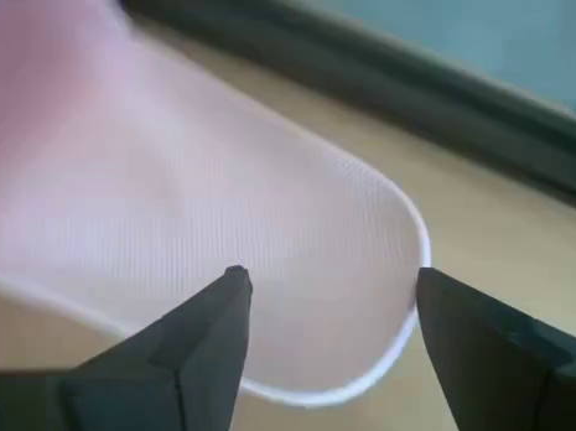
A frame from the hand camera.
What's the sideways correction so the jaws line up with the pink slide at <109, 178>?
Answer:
8 cm left
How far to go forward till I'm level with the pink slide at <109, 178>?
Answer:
About 4 cm
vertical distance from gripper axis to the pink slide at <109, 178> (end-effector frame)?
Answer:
2 cm up
